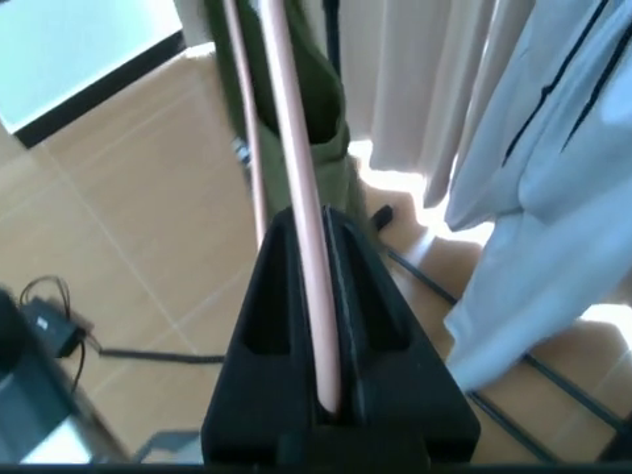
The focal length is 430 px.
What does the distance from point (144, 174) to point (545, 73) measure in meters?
1.333

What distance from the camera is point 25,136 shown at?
1.614 meters

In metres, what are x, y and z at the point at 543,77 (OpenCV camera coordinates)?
(0.216, -0.153, 0.426)

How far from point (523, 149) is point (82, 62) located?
5.763 ft

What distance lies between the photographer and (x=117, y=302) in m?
1.230

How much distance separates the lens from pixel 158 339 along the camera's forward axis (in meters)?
1.156

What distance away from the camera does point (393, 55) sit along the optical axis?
90.1 centimetres

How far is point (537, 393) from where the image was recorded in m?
0.988

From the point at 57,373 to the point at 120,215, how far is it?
1.080 meters

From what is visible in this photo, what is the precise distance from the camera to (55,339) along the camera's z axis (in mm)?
1143

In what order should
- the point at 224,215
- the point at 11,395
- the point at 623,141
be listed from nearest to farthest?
the point at 623,141
the point at 11,395
the point at 224,215

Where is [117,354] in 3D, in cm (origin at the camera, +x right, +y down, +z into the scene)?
(-55.6, 33.1, 115.2)

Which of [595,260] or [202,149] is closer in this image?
[595,260]

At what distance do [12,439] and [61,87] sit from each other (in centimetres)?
165.6

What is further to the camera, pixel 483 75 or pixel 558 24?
pixel 483 75

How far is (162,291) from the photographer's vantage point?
1.228m

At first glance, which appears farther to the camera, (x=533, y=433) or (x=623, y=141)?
(x=533, y=433)

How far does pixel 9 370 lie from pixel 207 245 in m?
0.884

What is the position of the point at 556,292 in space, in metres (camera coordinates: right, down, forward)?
(0.206, 0.048, 0.385)

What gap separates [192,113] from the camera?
1.566 metres

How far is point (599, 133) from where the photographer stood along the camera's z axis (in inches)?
11.16

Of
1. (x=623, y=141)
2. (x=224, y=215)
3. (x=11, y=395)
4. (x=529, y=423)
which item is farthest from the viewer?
(x=224, y=215)

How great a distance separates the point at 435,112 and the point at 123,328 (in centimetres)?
100.8
